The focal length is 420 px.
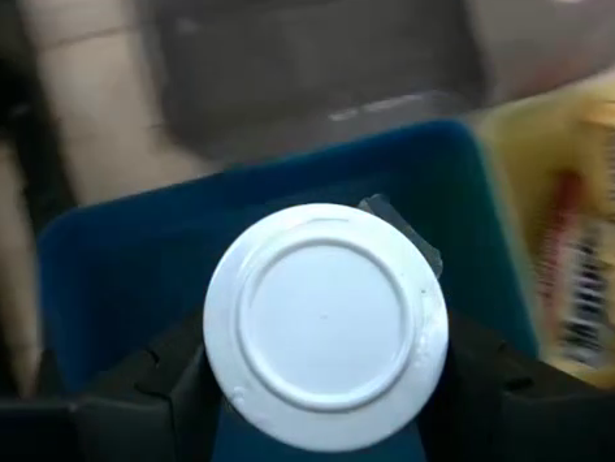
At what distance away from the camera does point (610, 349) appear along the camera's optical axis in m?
0.198

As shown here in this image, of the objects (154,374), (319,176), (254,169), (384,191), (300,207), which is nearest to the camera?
(154,374)

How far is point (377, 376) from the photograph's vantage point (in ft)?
0.240

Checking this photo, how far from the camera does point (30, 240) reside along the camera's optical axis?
0.213 m

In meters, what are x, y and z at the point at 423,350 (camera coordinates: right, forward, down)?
(0.020, 0.075, 0.021)

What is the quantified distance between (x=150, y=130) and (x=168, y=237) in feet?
0.197

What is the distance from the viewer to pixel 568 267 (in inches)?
8.39

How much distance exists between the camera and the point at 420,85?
0.248 metres

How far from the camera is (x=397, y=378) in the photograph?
0.074 metres

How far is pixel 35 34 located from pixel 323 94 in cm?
16.1

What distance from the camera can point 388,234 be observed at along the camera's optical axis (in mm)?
81

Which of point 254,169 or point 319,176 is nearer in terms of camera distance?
point 254,169

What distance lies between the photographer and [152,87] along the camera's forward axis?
0.738 feet

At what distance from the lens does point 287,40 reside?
23.7 centimetres

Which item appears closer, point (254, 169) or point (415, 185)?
point (254, 169)

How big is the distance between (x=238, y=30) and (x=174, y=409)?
0.729 ft

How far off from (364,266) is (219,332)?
1.15 inches

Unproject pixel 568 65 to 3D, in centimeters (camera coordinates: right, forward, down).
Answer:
(15.3, 26.1, -9.7)

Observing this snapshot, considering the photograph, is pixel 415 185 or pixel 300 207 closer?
pixel 300 207

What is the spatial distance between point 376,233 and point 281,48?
0.619 ft

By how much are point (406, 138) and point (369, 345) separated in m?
0.136

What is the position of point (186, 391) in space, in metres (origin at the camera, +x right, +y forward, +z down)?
(-0.019, 0.064, 0.025)

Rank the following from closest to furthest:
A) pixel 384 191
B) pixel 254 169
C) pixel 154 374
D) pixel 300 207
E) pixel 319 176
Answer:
1. pixel 154 374
2. pixel 300 207
3. pixel 254 169
4. pixel 319 176
5. pixel 384 191
